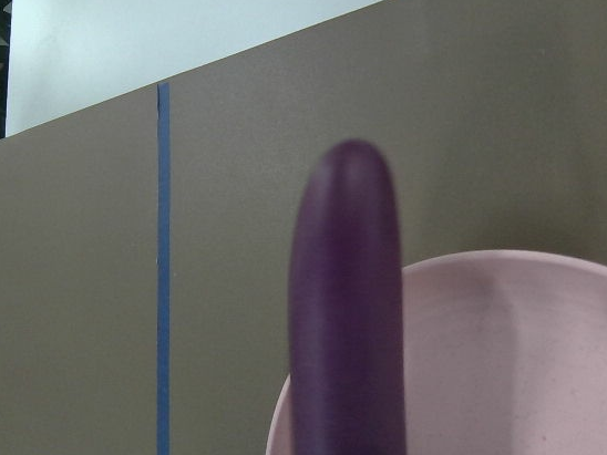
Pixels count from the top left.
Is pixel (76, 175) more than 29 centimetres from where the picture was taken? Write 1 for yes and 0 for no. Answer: 1
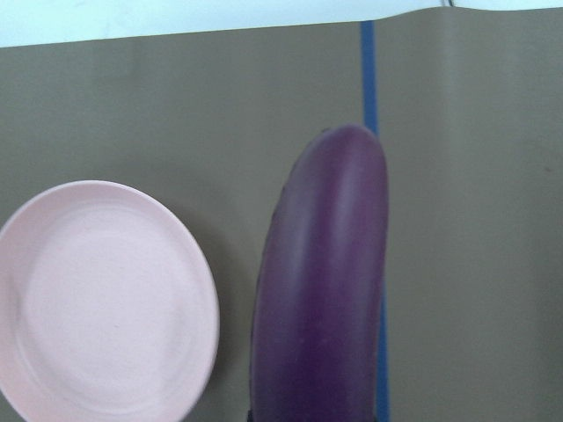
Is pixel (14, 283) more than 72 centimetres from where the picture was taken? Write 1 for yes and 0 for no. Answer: 0
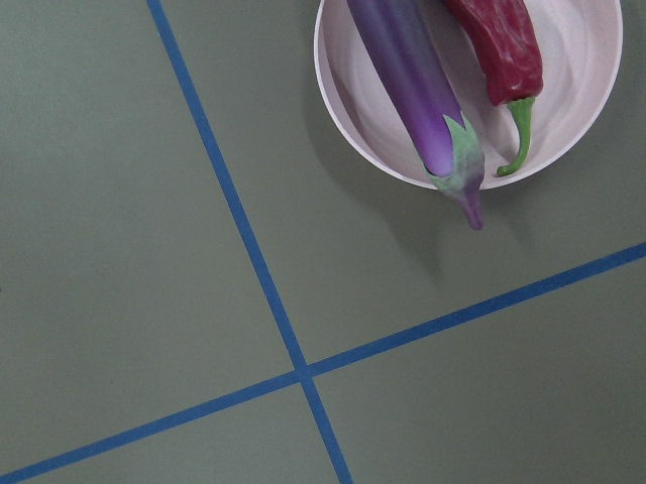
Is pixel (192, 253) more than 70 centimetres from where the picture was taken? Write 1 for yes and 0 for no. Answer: 0
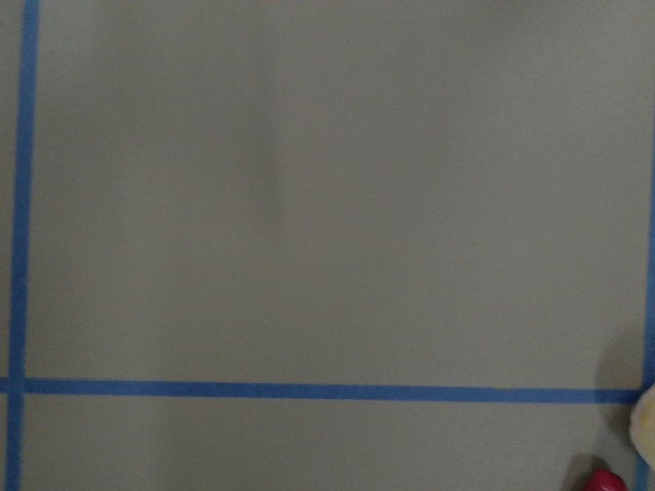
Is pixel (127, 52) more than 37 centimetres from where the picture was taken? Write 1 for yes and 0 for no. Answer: 0
